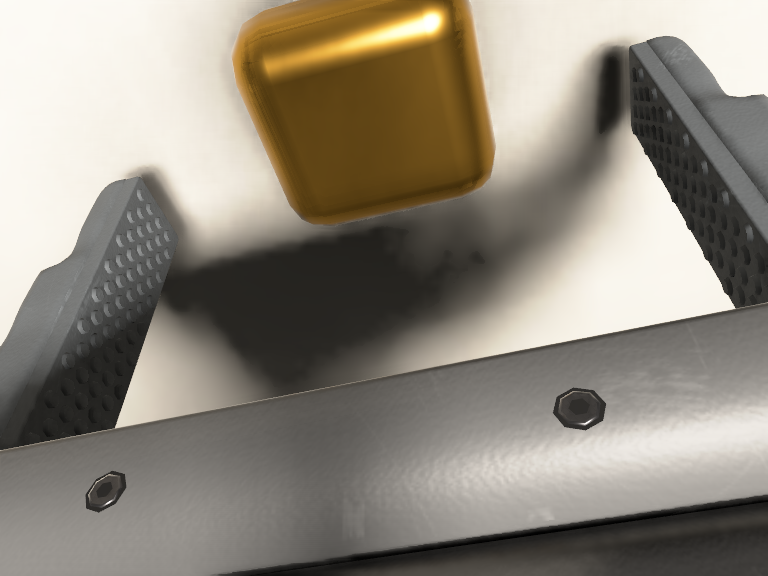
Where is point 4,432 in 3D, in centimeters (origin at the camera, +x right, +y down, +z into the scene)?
(-5.9, 2.3, 10.3)

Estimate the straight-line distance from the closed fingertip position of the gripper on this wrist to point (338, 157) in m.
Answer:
0.012

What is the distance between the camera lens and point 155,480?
0.070 m

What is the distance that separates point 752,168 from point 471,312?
0.120 metres

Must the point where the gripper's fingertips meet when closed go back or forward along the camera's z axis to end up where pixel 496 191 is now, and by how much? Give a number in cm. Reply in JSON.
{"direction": "forward", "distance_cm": 2.9}

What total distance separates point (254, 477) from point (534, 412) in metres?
0.029

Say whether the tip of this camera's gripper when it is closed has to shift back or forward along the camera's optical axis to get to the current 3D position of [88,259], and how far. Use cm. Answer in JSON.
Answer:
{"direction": "back", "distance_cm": 1.8}

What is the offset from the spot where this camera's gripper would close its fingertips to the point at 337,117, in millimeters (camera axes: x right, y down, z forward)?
(-9, -4, -14)

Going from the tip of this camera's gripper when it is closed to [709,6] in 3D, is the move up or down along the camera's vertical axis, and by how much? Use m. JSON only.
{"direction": "up", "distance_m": 0.031}

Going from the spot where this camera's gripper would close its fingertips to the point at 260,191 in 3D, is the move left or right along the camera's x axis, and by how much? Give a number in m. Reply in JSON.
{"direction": "left", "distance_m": 0.033}

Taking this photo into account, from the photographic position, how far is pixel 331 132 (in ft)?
0.460

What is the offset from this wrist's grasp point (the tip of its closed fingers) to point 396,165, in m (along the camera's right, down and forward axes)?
(0.004, 0.004, -0.005)

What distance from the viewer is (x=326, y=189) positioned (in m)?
0.150

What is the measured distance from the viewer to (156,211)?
6.24 inches

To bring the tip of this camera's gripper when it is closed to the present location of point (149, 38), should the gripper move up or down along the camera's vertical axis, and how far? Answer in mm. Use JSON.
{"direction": "up", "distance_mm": 25}

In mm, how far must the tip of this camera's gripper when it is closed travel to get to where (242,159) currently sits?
42

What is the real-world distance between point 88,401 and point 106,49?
0.083 m

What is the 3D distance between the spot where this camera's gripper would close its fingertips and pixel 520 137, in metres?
0.041

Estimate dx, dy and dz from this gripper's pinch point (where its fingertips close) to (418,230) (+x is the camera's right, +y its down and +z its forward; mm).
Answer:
(11, 15, 38)

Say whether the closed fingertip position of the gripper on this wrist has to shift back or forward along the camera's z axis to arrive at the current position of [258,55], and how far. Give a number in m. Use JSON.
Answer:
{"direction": "back", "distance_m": 0.020}
